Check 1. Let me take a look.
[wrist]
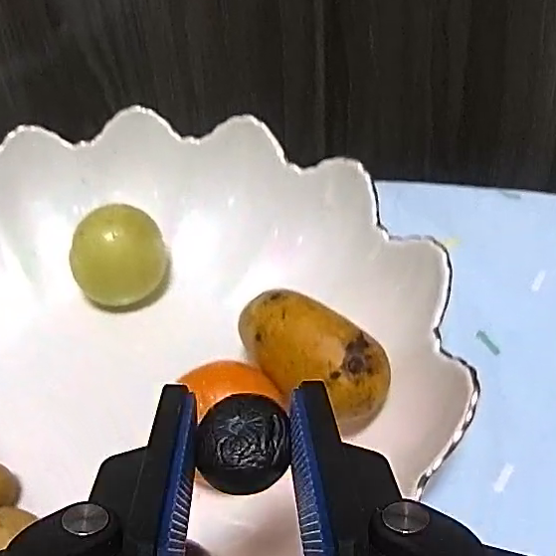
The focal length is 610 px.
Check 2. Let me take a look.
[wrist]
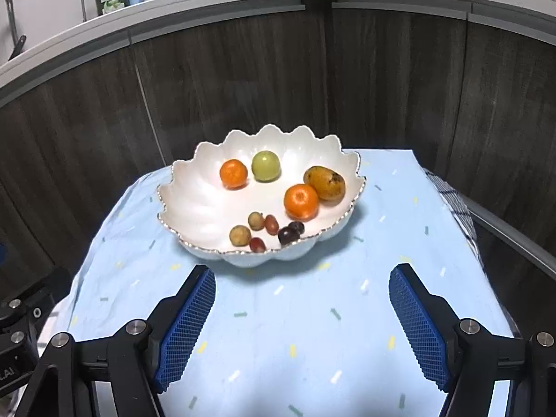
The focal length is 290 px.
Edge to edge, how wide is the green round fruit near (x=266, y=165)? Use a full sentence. In reality, the green round fruit near (x=266, y=165) is 4.7 centimeters wide.
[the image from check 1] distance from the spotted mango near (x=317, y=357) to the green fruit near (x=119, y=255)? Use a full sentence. As the crow flies, the spotted mango near (x=317, y=357) to the green fruit near (x=119, y=255) is 11.4 centimeters.
